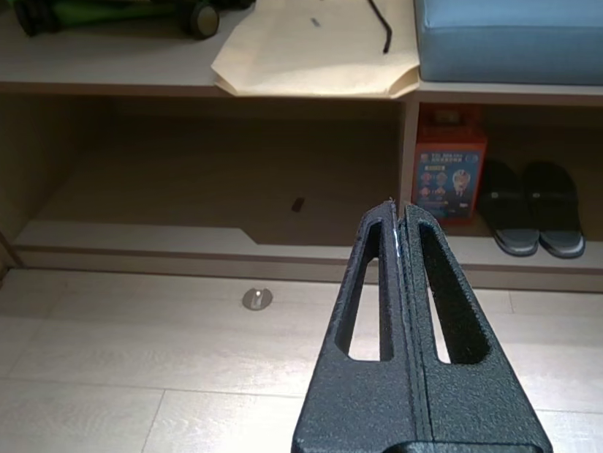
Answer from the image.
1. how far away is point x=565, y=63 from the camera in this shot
635 mm
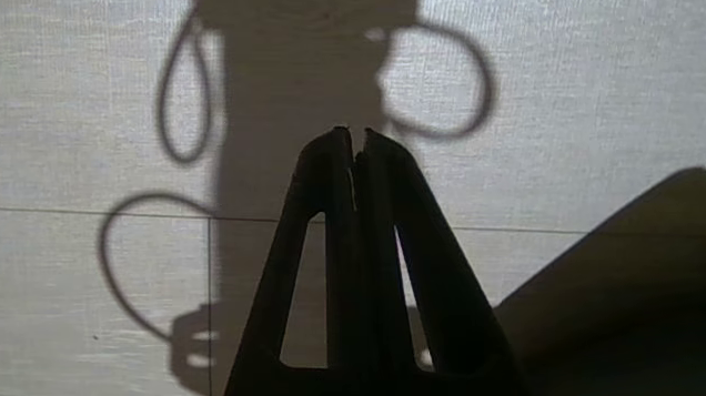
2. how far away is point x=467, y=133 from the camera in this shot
462 mm
